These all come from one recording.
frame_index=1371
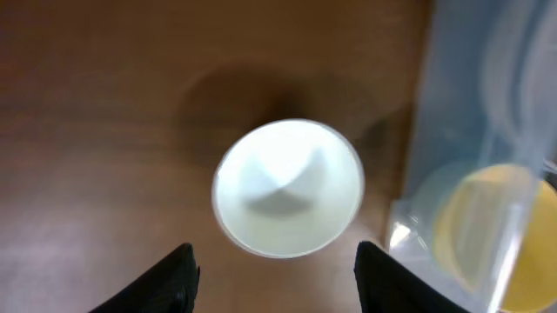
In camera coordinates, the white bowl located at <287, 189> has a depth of 271 millimeters.
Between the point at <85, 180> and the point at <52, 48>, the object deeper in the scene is the point at <85, 180>.
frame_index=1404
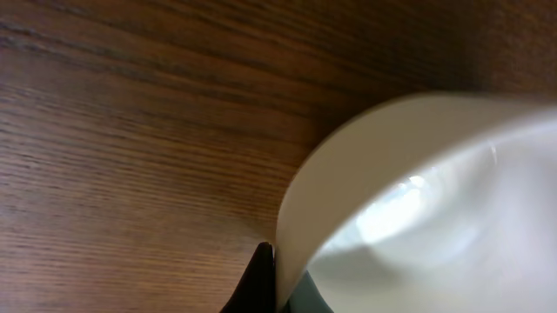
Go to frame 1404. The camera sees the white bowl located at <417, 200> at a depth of 113 millimeters.
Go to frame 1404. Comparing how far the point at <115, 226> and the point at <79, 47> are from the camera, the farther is the point at <115, 226>.
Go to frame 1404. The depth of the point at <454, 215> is 121 millimeters.
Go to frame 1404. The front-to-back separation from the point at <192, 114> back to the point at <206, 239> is 21 millimeters.
